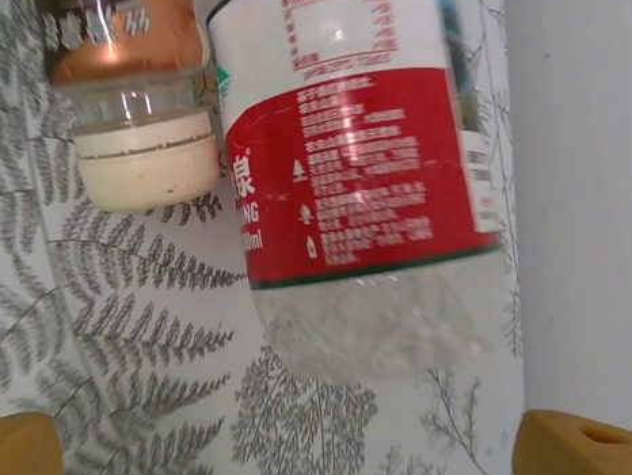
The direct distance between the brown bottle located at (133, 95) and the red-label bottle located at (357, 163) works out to 4.8 centimetres.
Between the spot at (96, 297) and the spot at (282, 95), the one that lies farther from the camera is the spot at (96, 297).
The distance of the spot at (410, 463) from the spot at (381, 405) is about 3.0 centimetres.
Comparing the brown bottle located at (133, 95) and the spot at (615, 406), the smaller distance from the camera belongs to the brown bottle located at (133, 95).
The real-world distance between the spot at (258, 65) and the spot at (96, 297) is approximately 7.2 centimetres.
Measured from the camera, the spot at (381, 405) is 19.8 centimetres away.
